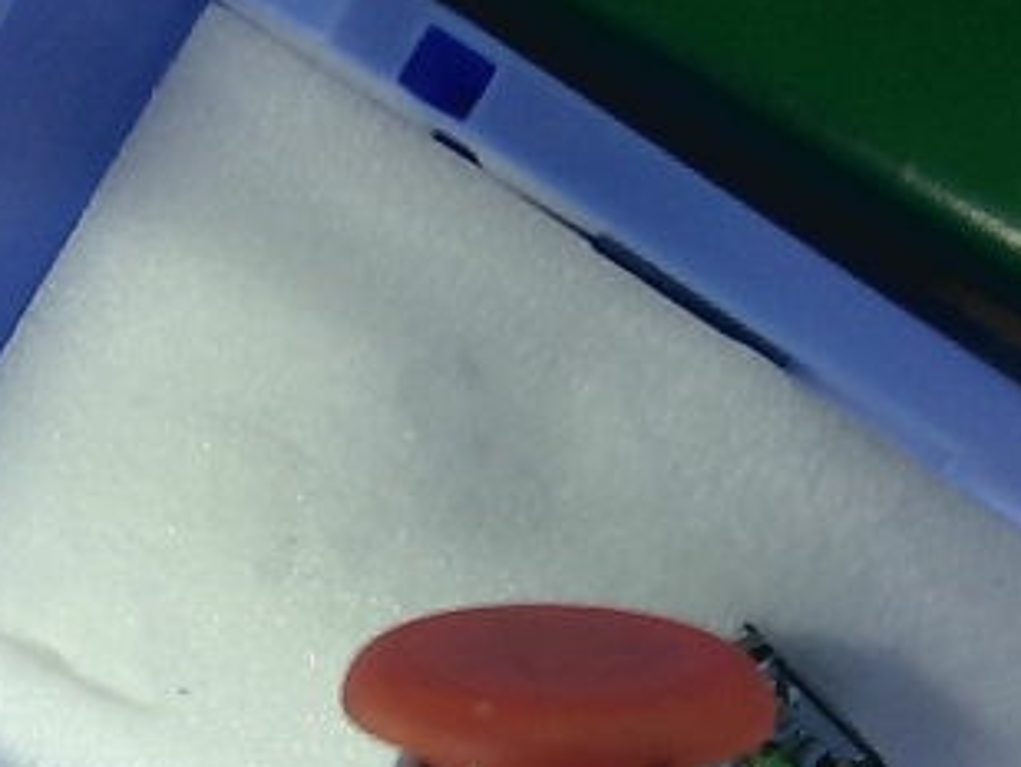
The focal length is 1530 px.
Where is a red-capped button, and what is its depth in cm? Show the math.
Pixel: (540, 709)
Endpoints: (351, 714), (774, 714)
Span in the image = 774 - 351 = 423 px
Actual span ≈ 4.2 cm
Depth = focal length · actual span / span in the image = 1530 · 4.2 / 423 = 15.2 cm
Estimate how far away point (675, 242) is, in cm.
21.2
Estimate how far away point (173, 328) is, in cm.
31.8
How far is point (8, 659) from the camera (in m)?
0.332
